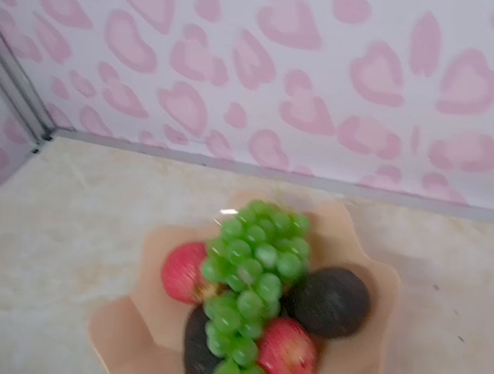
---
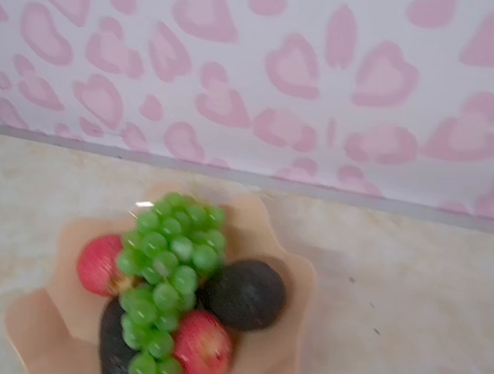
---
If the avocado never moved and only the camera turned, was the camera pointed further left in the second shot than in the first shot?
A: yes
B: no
B
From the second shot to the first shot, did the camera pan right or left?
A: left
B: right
A
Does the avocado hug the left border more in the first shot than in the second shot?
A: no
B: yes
A
